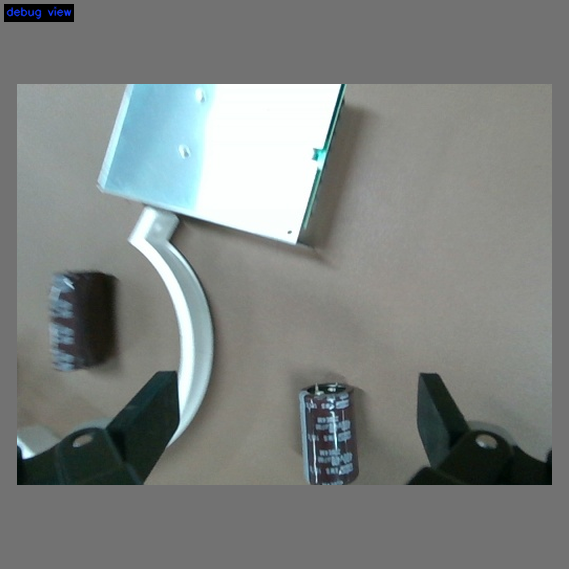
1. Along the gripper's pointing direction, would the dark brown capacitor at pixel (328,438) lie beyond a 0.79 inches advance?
Yes.
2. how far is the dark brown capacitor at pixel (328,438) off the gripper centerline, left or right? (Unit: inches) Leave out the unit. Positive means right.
+0.5
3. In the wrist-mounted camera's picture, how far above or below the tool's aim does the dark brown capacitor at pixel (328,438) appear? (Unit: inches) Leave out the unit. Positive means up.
-1.7
